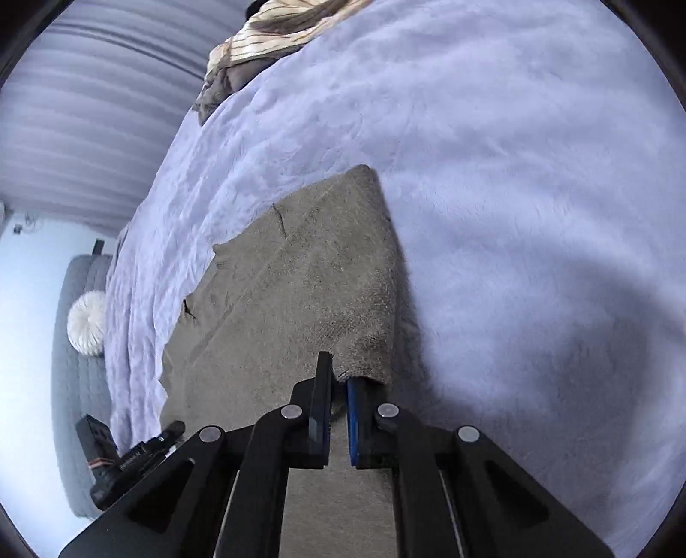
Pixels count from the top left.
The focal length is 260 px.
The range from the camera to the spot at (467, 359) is 4 inches.
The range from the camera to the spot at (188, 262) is 15 inches.
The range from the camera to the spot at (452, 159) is 5 inches.
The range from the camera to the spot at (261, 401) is 7 inches.
